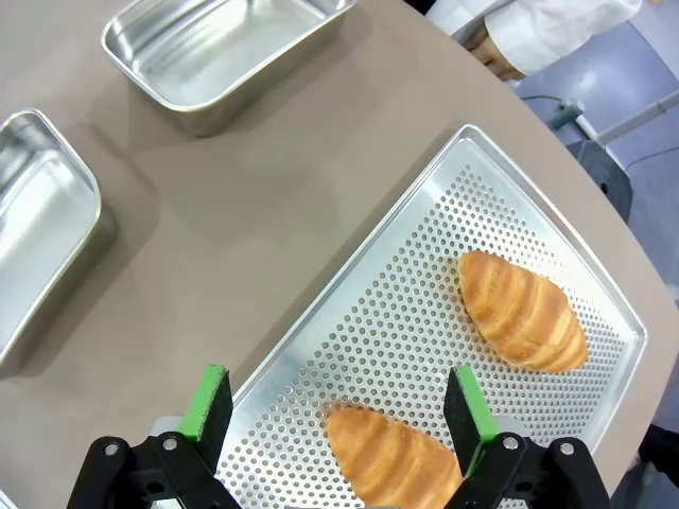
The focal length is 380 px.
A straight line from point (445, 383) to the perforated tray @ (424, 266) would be 91 millimetres long.
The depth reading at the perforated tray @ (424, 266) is 286 millimetres.
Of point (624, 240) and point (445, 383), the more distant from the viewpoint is point (624, 240).
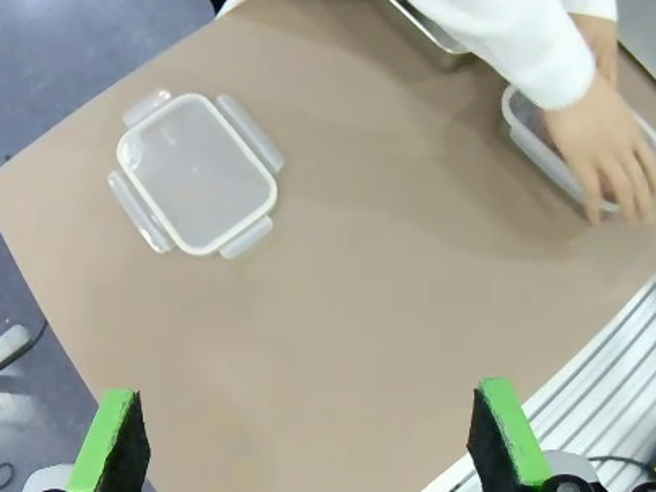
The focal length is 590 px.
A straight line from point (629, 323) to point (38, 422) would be 1402 millimetres long.
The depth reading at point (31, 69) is 1717 millimetres.
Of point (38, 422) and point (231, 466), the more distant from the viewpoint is point (38, 422).
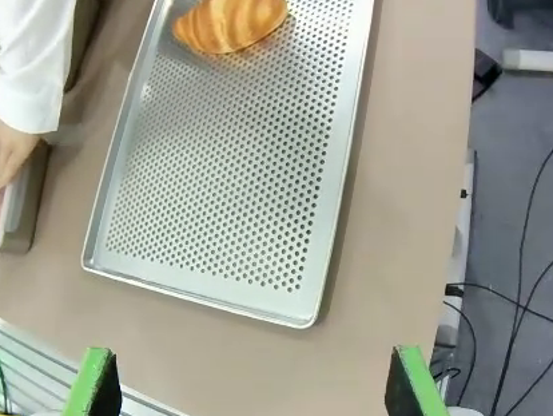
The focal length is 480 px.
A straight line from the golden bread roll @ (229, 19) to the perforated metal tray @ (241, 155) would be 146 millimetres long.
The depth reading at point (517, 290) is 1085 millimetres.
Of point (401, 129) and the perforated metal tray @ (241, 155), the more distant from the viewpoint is the perforated metal tray @ (241, 155).
